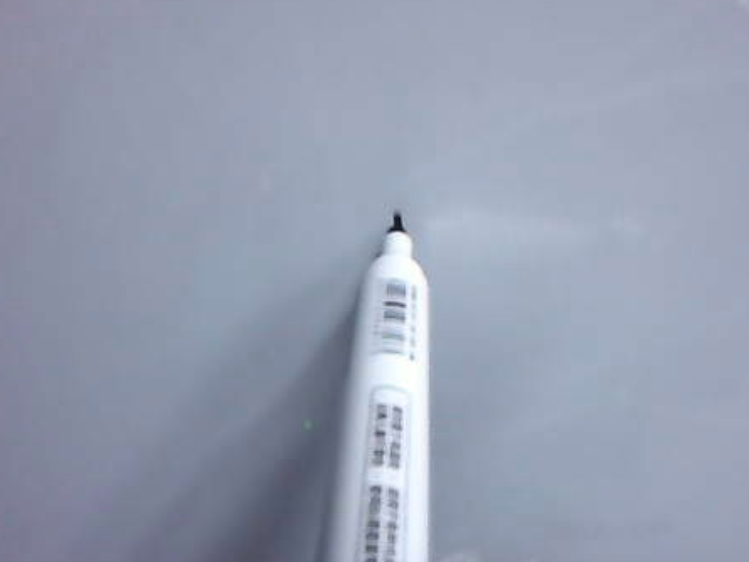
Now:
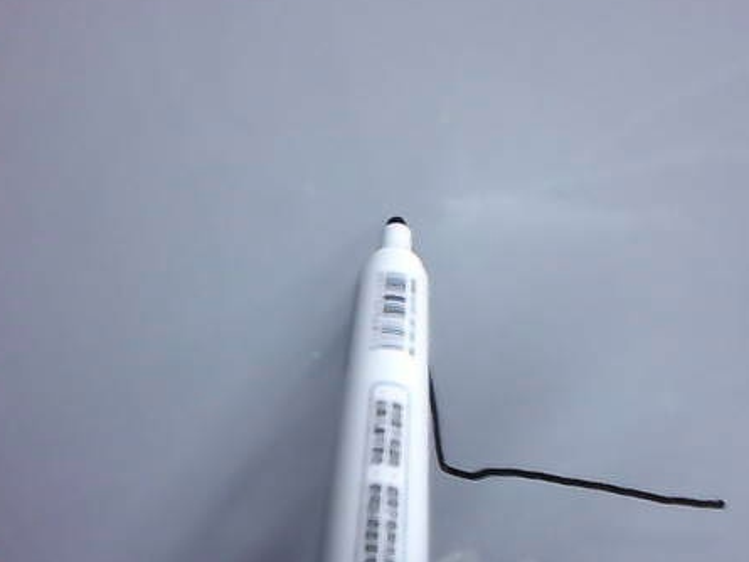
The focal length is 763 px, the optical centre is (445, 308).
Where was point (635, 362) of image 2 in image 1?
[622, 300]
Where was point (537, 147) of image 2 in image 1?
[521, 65]
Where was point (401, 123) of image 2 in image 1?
[373, 42]
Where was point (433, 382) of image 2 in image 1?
hidden
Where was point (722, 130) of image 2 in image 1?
[717, 43]
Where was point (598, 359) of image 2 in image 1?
[583, 297]
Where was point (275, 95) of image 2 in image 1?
[233, 12]
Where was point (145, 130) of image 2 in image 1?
[87, 55]
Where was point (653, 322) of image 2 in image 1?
[642, 255]
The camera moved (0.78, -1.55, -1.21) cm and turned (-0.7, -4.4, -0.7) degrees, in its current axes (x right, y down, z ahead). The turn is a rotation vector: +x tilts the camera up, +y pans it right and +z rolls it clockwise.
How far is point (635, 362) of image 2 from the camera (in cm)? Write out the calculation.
Same point in image 1: (622, 300)
Lens distortion: small
Corrected for the turn = (622, 300) rotated by (0.7, 4.4, 0.7) degrees = (685, 293)
Parallax in y = 293 - 362 = -69 px
Pixels from centre = 293 - 308 = -15 px
Depth = (focal length * move down - pixels from centre * move ahead) / parallax = (763 * (-1.55) - (-15) * (-1.21)) / (-69) = (-1182.65 - 18.15) / (-69) = -1200.8 / (-69) = 17.4 cm
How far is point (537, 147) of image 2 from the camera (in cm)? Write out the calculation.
Same point in image 1: (521, 65)
Lens distortion: small
Corrected for the turn = (521, 65) rotated by (0.7, 4.4, 0.7) degrees = (584, 53)
Parallax in y = 53 - 147 = -94 px
Pixels from centre = 53 - 308 = -255 px
Depth = (focal length * move down - pixels from centre * move ahead) / parallax = (763 * (-1.55) - (-255) * (-1.21)) / (-94) = (-1182.65 - 308.55) / (-94) = -1491.2 / (-94) = 15.9 cm
